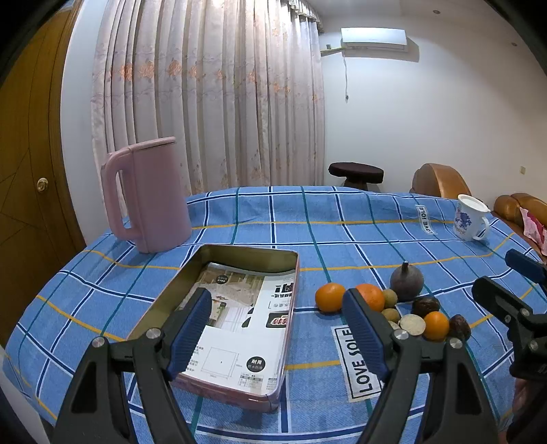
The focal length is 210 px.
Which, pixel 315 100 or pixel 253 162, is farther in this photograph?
pixel 315 100

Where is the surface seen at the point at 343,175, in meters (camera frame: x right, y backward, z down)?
(0.706, -2.034, -0.625)

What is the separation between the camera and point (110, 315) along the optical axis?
0.699 feet

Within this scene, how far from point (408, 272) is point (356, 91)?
2.655m

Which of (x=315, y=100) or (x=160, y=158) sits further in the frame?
(x=315, y=100)

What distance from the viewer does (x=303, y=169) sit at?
221.7 centimetres

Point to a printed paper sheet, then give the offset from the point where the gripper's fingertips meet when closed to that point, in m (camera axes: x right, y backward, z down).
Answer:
(236, 321), offset (-0.046, -0.103, 0.068)

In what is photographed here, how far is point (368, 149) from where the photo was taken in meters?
2.285

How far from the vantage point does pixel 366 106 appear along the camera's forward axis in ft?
6.677

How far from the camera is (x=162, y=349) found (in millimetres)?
63

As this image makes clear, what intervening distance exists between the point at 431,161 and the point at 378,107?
3.009 feet

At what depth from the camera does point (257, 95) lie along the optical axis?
1.292 metres

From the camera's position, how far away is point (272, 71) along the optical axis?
4.401ft

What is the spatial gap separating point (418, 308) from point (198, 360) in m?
0.265

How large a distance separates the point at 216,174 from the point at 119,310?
1175mm

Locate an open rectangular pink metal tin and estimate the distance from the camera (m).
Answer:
[251, 336], 0.214 m

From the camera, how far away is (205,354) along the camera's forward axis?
189mm

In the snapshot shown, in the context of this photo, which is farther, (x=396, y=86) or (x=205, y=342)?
(x=396, y=86)

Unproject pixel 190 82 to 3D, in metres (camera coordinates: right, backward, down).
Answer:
(-0.471, -0.865, -0.848)
